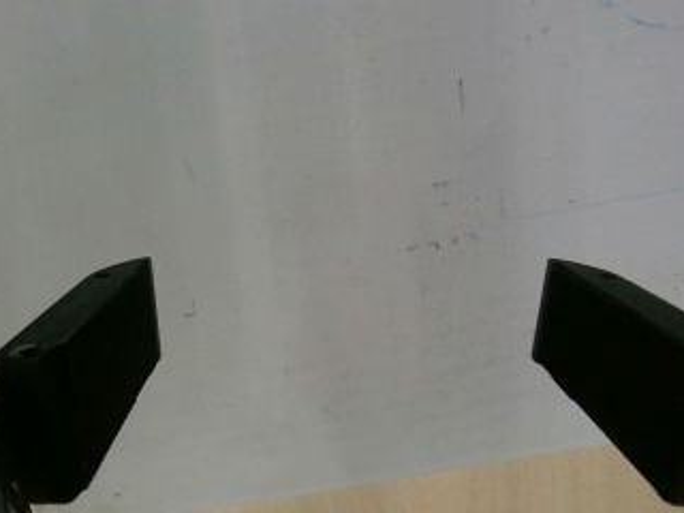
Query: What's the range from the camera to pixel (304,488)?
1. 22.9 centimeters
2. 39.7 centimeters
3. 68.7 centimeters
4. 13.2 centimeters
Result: 1.
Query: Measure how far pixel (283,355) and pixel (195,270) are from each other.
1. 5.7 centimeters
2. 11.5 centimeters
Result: 1.
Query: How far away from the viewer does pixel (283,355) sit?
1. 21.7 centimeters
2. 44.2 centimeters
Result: 1.
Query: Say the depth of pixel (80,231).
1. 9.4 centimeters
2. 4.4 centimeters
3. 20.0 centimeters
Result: 3.
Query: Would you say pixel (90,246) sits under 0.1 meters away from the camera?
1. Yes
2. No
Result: 2.
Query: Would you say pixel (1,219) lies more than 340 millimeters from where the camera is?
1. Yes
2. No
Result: 2.
